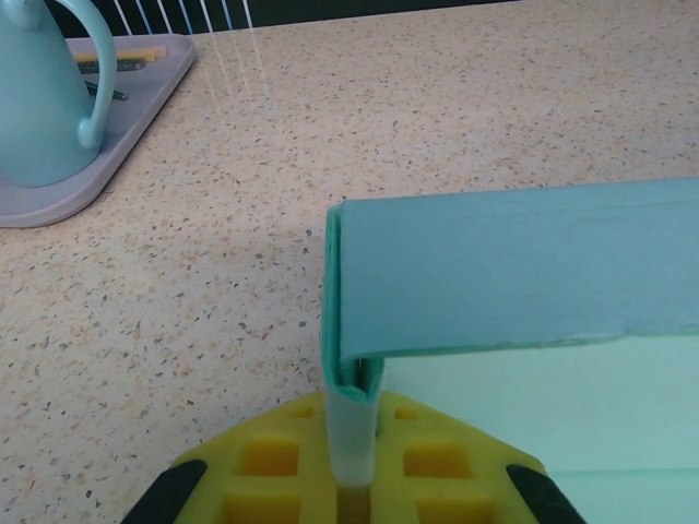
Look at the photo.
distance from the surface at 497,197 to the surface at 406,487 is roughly 1.9 in
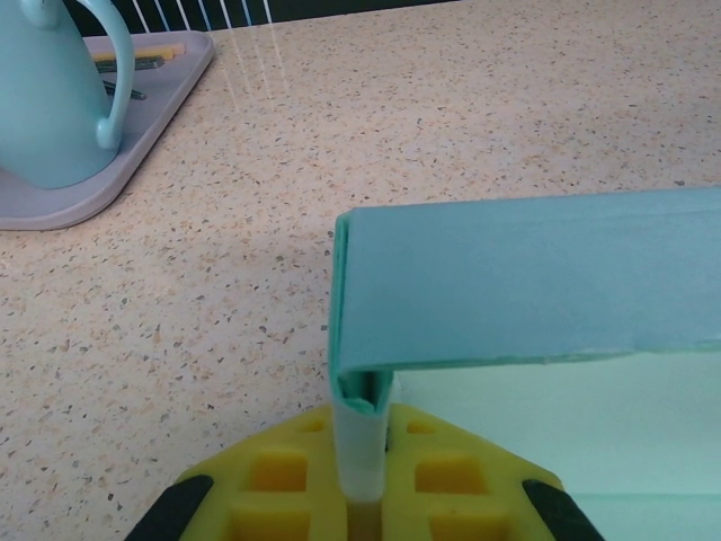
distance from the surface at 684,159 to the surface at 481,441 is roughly 8.7 in
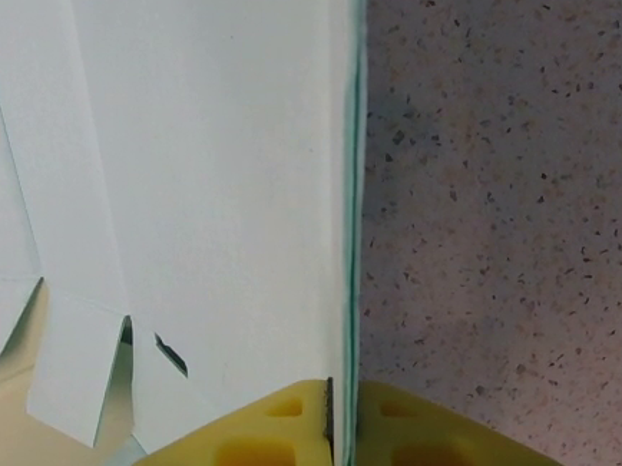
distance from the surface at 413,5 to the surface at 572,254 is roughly 4.1 in
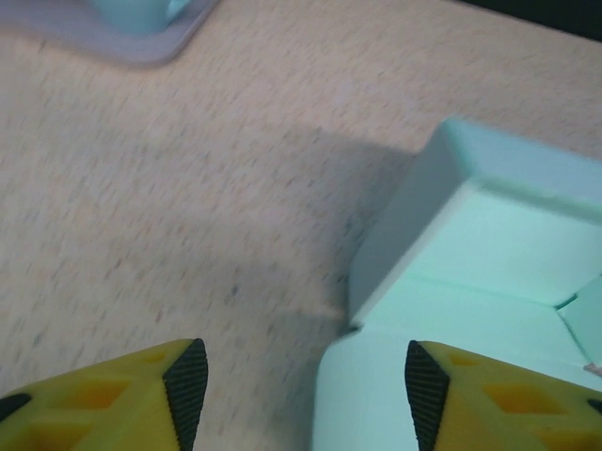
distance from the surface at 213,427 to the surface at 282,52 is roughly 11.4 in
